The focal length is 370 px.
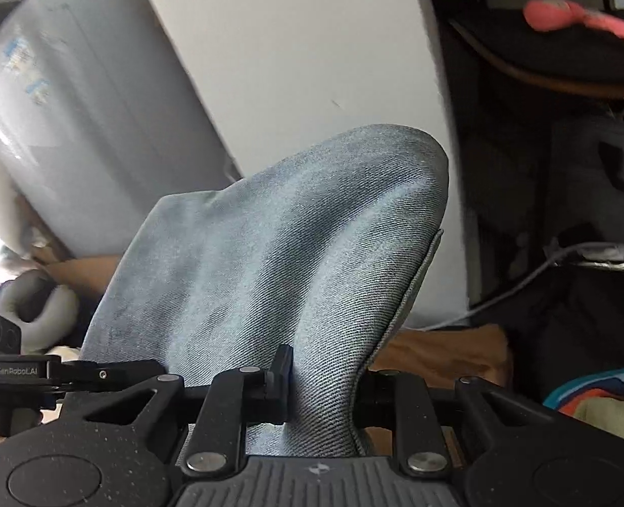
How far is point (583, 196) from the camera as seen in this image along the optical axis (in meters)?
0.458

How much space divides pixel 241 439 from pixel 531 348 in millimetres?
466

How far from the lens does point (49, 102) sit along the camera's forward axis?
505 mm

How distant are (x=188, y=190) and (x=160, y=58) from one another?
304 mm

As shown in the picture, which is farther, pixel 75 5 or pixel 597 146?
pixel 75 5

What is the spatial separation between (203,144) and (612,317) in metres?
0.840

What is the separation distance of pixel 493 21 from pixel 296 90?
0.312m

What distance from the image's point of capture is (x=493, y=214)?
65.0 cm

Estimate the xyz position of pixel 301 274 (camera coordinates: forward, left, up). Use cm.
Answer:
(14.3, 0.4, -0.8)

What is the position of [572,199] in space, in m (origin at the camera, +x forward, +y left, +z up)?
(0.474, -0.394, 0.085)

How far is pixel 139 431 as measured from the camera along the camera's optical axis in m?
0.063

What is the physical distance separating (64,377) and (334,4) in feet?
1.097

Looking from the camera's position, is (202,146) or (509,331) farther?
(202,146)

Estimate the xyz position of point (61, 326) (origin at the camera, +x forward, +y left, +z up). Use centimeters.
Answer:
(85.9, 68.4, -19.3)

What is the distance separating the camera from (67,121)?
0.536 m

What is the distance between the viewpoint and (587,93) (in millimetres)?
319

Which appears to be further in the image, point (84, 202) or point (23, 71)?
point (84, 202)

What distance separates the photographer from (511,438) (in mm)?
59

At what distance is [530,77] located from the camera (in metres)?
0.348

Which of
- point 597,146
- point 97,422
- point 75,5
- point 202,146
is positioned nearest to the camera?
point 97,422

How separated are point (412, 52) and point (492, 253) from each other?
0.493 meters

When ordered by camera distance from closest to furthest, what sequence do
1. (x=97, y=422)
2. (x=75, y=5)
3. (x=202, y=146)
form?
(x=97, y=422) → (x=75, y=5) → (x=202, y=146)

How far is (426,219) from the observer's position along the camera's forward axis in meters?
0.112
